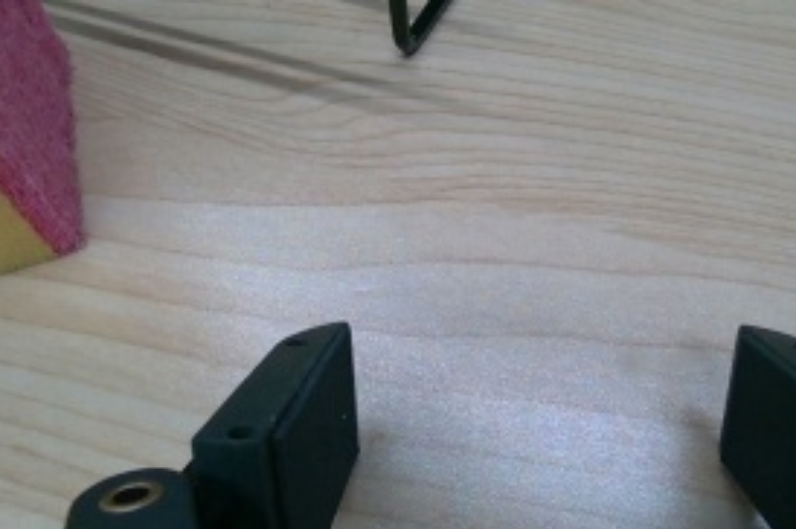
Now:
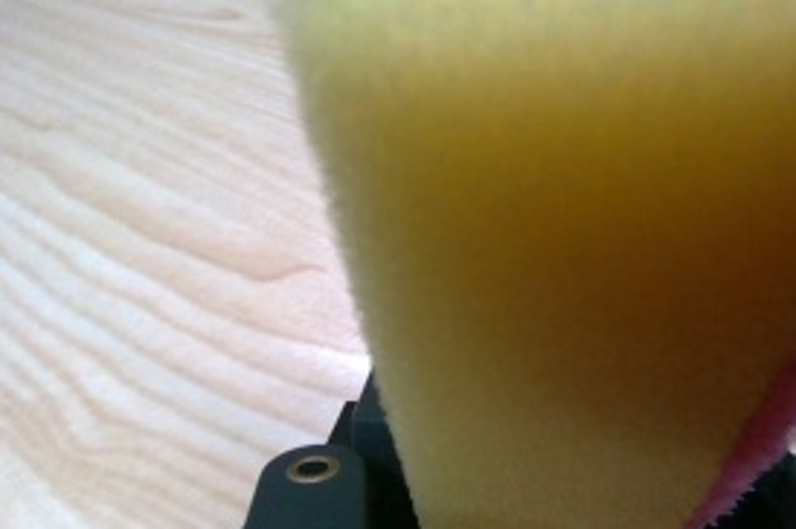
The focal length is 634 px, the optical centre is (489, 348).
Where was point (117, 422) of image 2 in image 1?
out of view
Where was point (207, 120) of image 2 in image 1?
out of view
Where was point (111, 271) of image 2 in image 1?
out of view
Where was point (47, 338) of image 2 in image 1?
out of view
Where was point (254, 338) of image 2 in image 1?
out of view
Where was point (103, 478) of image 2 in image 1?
out of view
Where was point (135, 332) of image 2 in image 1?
out of view
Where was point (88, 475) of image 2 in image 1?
out of view
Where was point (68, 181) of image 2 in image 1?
out of view
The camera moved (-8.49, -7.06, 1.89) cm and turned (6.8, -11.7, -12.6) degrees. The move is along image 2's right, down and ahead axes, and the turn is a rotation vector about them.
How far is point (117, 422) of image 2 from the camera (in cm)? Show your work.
In image 1: out of view, so can't triangulate
Depth ≈ 15.5 cm
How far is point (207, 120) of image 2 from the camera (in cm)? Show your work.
In image 1: out of view, so can't triangulate
Depth ≈ 22.9 cm
